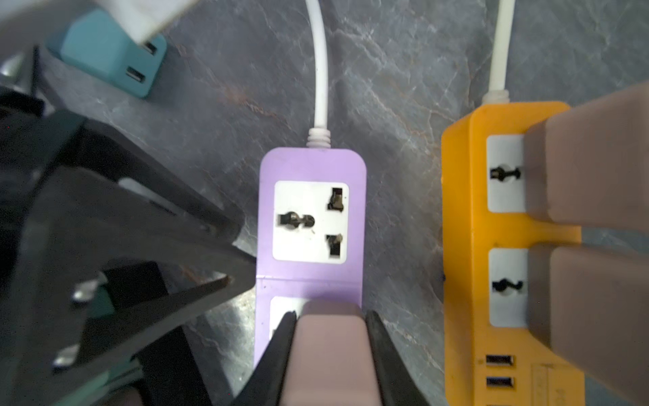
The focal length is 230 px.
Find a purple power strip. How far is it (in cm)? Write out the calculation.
Pixel: (285, 278)
Edges: (257, 255), (363, 259)
Span in the image = √((363 - 257)² + (259 - 255)²) = 106 px
True span ≈ 4.8 cm
Depth = focal length · true span / span in the image = 230 · 4.8 / 106 = 10.4 cm
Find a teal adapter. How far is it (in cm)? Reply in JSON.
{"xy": [95, 47], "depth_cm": 12.7}
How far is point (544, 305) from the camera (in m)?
0.095
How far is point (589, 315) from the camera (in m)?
0.078
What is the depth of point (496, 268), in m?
0.106
